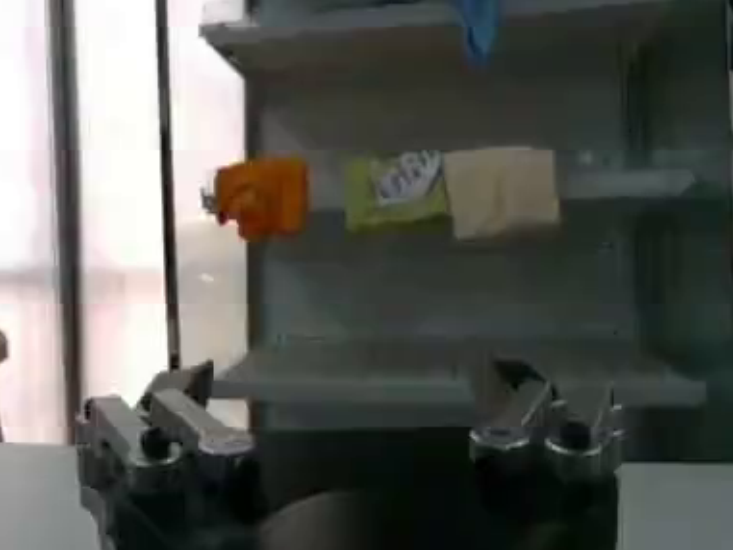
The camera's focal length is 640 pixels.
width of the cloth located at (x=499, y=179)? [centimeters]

Approximately 18.4 centimeters.

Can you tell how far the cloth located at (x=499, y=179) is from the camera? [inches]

It's roughly 44.8 inches from the lens.

